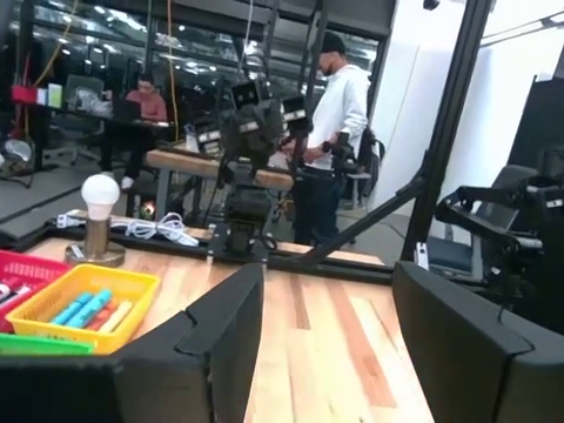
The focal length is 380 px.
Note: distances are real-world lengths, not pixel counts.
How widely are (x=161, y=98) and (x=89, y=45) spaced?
88.6 cm

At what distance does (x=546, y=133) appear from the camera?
2469mm

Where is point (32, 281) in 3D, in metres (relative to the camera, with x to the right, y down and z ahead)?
(-0.343, 0.096, 0.532)

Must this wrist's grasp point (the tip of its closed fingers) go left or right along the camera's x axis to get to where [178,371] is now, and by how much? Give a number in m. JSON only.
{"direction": "left", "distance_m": 0.028}

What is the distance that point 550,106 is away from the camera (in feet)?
8.213

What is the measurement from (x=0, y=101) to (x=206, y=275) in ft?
15.117

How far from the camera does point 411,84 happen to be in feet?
14.939

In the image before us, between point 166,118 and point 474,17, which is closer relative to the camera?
point 474,17

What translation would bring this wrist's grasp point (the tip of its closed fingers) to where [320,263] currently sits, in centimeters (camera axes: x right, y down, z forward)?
(6.9, 9.3, 71.4)

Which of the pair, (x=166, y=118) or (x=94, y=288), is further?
(x=166, y=118)

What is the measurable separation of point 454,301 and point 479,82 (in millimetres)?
5124

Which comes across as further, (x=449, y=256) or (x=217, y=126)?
(x=449, y=256)

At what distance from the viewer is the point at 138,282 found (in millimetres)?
539

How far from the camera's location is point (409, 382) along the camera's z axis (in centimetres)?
49.7

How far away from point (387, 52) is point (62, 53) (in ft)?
11.795

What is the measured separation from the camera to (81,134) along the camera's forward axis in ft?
15.692

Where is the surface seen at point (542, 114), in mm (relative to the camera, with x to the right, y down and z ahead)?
(1814, -676, 2561)

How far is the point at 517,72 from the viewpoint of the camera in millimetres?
3795

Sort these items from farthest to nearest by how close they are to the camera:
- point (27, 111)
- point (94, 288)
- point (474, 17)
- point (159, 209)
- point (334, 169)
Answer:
point (27, 111) > point (334, 169) > point (159, 209) > point (474, 17) > point (94, 288)

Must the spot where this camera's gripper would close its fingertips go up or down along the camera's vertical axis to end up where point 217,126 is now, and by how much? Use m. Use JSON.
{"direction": "up", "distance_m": 0.152}

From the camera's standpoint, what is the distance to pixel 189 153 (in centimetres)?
220.3

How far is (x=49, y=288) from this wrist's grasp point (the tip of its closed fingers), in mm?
469

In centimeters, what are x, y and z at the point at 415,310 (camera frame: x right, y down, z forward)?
(3.2, 2.4, 9.0)

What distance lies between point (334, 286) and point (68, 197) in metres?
3.829

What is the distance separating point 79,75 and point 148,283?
4.423 metres

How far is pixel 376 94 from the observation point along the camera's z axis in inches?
181.31

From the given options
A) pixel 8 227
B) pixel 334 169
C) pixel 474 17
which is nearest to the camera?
pixel 474 17
